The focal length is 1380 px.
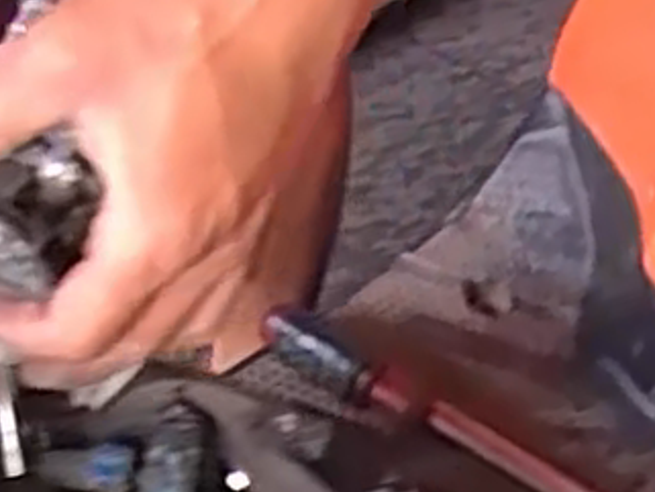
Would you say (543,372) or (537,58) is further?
(537,58)

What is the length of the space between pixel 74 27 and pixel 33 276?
75 millimetres

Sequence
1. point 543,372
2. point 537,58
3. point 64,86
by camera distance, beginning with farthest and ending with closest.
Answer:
1. point 537,58
2. point 543,372
3. point 64,86

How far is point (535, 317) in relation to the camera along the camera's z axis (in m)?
0.827

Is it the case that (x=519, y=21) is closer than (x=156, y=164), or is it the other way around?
(x=156, y=164)

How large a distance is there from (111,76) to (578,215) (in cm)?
53.5

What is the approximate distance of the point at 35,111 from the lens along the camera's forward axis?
1.211 feet

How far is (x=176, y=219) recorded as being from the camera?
37.5cm

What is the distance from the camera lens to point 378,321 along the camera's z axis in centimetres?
78.9

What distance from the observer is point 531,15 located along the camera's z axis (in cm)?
151.9

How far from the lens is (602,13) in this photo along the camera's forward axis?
0.817 m

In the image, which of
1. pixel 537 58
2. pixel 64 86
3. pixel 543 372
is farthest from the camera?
pixel 537 58

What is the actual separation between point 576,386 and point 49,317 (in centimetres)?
44.3

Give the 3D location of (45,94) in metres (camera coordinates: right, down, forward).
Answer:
(-0.074, -0.040, 0.365)

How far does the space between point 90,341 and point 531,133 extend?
21.32 inches

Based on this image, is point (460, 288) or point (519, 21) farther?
point (519, 21)

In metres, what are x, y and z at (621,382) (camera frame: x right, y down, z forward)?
(0.162, 0.076, 0.765)

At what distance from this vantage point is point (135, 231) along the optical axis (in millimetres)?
378

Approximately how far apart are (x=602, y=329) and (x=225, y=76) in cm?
47.2

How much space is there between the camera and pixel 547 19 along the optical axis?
1.519 m

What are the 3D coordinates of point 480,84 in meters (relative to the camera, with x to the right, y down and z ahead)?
(0.156, -0.164, 1.411)

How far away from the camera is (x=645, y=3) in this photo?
796mm

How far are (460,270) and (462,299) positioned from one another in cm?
2.1
